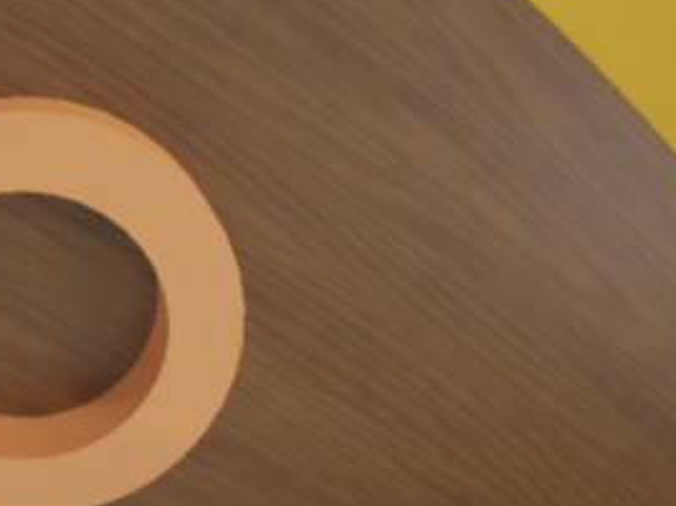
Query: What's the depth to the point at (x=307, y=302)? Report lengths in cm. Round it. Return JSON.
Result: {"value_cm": 26}
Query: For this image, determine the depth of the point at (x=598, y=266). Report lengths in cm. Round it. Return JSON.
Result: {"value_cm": 29}
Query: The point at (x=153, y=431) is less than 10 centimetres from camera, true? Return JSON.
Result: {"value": false}
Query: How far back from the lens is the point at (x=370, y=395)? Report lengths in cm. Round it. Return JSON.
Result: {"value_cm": 28}
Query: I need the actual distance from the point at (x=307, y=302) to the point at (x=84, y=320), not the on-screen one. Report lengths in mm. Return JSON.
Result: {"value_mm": 66}
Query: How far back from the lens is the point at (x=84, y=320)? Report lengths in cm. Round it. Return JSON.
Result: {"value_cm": 24}
